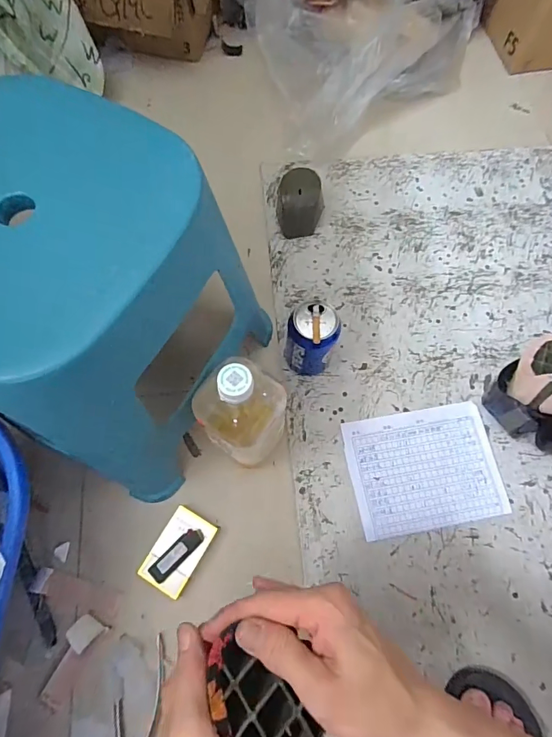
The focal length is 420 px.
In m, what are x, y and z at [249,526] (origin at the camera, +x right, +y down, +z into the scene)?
(-0.034, 0.198, 0.526)

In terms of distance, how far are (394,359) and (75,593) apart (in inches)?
19.87

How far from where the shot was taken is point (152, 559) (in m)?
0.482

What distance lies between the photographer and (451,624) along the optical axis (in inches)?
19.26

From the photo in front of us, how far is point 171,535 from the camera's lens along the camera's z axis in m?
0.496

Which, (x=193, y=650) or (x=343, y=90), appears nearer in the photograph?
(x=193, y=650)

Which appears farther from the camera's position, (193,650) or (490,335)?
(490,335)

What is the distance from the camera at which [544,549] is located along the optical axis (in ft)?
1.705

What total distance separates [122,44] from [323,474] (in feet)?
2.816

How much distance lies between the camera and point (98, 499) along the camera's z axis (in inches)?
20.81

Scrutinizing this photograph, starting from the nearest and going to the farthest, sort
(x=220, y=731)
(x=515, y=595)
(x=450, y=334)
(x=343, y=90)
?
(x=220, y=731) < (x=515, y=595) < (x=450, y=334) < (x=343, y=90)

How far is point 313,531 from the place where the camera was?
20.57 inches

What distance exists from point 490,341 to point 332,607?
0.490m

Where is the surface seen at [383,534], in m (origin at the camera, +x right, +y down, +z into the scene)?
(0.132, 0.204, 0.517)

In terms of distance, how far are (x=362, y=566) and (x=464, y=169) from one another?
2.184 feet

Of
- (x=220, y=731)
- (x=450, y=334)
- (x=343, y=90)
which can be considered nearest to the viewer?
(x=220, y=731)

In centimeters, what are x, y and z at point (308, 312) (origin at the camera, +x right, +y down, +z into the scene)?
(3.8, -6.8, 50.3)

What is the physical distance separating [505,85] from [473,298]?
490 mm

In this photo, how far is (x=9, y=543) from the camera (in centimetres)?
35.0

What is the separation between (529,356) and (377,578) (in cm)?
33.1

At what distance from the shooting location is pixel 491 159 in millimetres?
743

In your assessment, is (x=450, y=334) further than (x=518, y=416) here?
Yes

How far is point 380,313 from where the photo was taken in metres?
0.630
